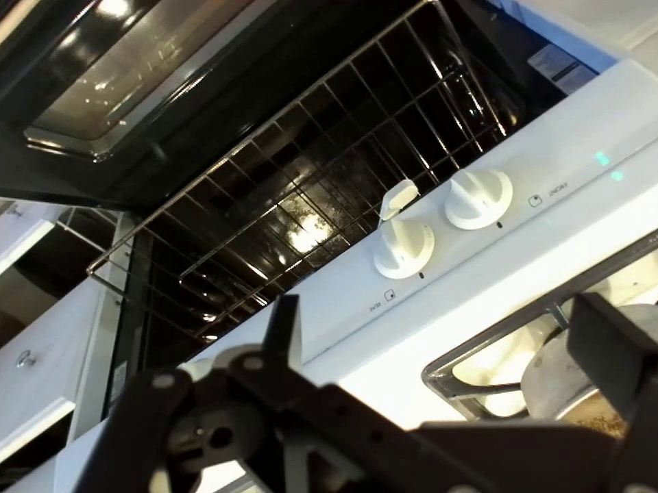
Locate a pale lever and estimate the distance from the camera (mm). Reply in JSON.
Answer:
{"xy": [399, 198], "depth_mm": 468}

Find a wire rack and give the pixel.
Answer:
(319,181)

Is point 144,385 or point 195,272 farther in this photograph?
point 195,272

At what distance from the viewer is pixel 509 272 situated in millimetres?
391

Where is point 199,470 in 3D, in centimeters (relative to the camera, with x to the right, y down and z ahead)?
(-2.9, 5.0, 11.3)

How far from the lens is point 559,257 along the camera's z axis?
1.262 feet

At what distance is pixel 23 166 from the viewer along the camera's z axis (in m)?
0.656

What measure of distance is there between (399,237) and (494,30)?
0.407 m

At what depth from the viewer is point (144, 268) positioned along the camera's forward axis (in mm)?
910

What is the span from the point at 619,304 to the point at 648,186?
0.120 meters

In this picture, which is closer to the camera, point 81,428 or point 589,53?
point 589,53

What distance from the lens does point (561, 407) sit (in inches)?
14.64

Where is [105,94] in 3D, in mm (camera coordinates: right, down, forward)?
(-313, -212, 714)

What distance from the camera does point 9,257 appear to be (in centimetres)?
92.8

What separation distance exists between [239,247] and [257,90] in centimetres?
31.1

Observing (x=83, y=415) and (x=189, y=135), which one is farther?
(x=189, y=135)

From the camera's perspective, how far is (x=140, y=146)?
75.1 cm

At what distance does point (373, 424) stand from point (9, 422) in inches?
35.63

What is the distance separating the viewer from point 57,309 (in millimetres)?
968
